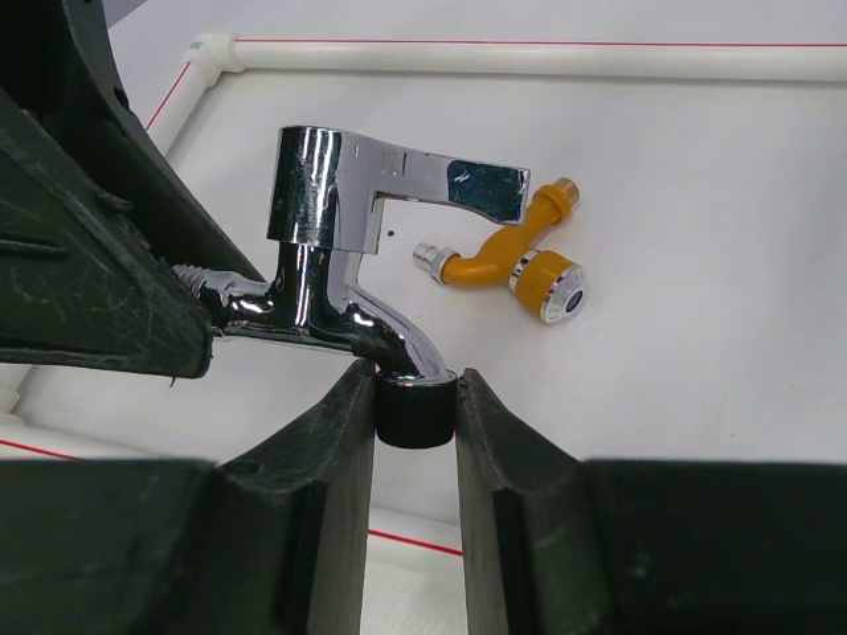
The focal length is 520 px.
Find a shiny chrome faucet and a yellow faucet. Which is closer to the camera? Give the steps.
Shiny chrome faucet: pixel (336, 175), depth ≈ 12.2 cm
Yellow faucet: pixel (548, 283), depth ≈ 29.2 cm
Compare the depths: 12.2 < 29.2
Closer: shiny chrome faucet
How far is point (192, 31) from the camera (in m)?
0.55
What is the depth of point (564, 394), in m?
0.29
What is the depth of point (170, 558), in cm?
3.5
